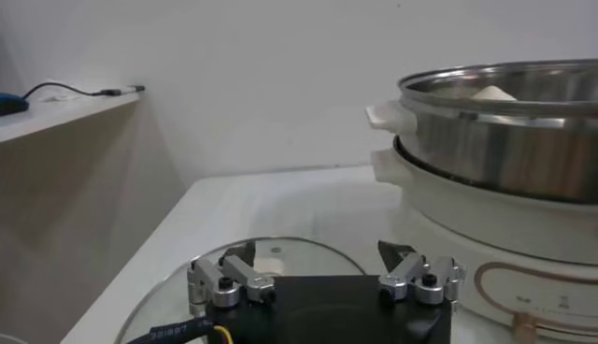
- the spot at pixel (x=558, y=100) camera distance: 40 cm.
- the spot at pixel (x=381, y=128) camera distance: 31 cm.
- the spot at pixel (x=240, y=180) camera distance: 69 cm.
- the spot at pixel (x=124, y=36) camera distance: 62 cm.
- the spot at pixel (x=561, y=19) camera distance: 57 cm.
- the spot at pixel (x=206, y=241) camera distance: 48 cm.
